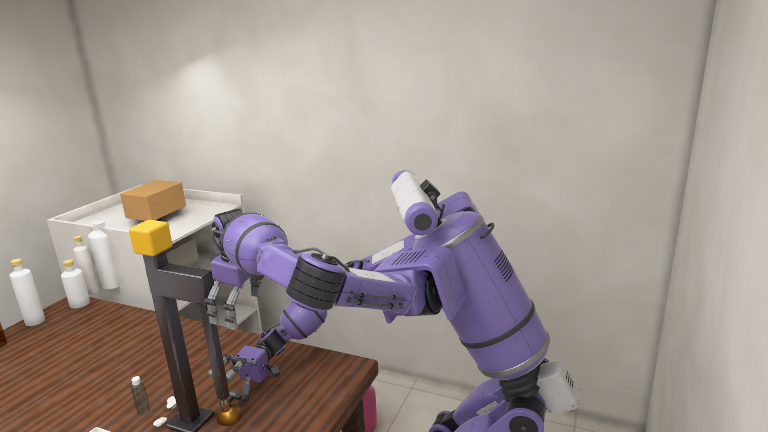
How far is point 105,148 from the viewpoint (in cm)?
314.6

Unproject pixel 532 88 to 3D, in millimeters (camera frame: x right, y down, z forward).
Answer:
(588, -505, 2088)

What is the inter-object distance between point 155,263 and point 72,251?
1.348m

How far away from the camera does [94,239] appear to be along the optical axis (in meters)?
2.226

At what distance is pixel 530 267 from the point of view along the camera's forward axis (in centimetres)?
235.2

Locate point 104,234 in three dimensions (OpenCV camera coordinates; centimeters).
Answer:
(-118.8, 7.9, 224.2)

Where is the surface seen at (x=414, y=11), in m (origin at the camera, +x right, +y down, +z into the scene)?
(0.125, -0.839, 2.164)

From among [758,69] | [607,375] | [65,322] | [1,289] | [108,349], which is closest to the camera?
[758,69]

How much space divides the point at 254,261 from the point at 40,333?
143.0cm

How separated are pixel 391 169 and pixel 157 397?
1350 mm

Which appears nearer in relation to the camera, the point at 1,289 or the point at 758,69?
the point at 758,69

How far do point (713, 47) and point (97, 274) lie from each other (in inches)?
101.59

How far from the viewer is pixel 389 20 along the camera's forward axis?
2.217 meters

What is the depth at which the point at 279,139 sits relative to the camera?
8.659ft

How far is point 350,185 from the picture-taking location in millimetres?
2570

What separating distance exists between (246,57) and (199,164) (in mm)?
692

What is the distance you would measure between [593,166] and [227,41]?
178.2 centimetres

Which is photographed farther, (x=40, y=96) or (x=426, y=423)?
(x=40, y=96)

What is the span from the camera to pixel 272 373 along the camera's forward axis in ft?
5.216

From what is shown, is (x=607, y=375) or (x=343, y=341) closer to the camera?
(x=607, y=375)

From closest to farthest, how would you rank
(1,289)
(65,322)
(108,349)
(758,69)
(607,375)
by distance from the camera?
(758,69) < (108,349) < (65,322) < (607,375) < (1,289)

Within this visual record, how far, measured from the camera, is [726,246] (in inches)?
49.99

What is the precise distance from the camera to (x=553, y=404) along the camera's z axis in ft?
4.780
